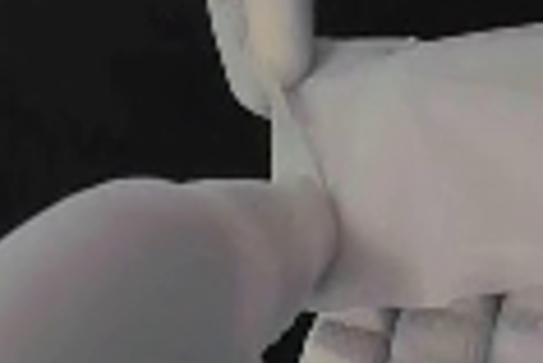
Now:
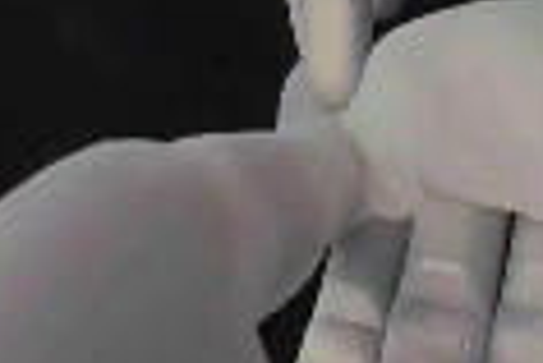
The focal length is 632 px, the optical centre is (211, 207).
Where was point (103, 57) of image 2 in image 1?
[128, 134]
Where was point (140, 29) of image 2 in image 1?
[162, 102]
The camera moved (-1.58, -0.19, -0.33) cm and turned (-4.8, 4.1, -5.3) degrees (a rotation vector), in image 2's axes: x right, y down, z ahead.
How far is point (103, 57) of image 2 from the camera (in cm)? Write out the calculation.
Same point in image 1: (128, 134)
Lens distortion: too large to triangulate
Depth by eye ≈ 79.4 cm
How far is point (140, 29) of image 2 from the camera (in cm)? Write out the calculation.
Same point in image 1: (162, 102)
Lens distortion: too large to triangulate
Depth by eye ≈ 79.4 cm
